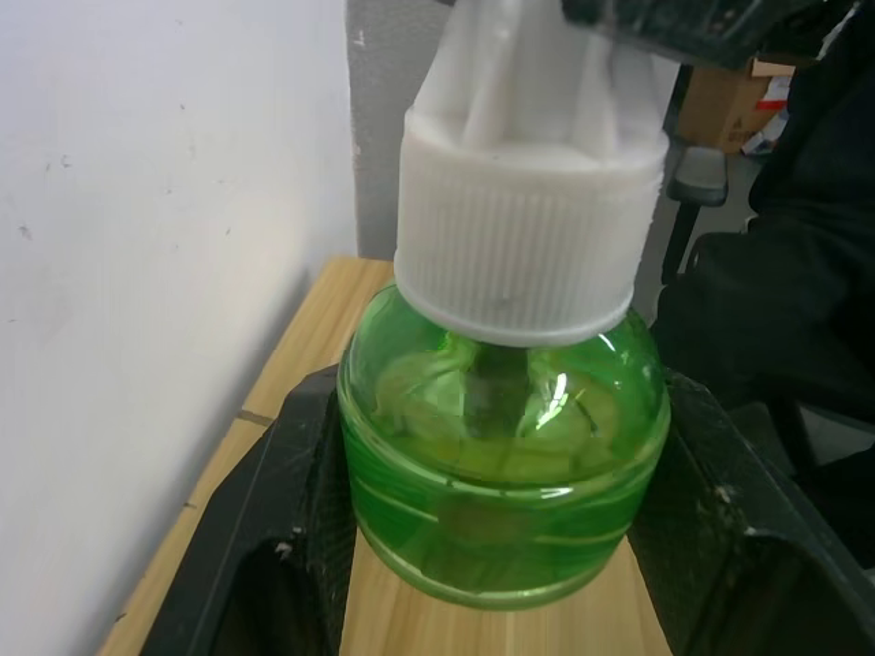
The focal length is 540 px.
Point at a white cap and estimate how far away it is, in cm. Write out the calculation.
Pixel: (536, 144)
Endpoints: (402, 152), (657, 192)
Size in the image = √((657 − 402)² + (192 − 152)²) = 258 px
Actual size ≈ 2.7 cm
Distance = focal length × actual size ÷ size in the image = 540 × 2.7 ÷ 258 = 5.7 cm
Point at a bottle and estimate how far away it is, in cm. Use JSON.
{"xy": [460, 472], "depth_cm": 6.0}
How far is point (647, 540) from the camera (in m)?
0.073
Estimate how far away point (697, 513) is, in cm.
6.2
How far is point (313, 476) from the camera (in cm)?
6.2
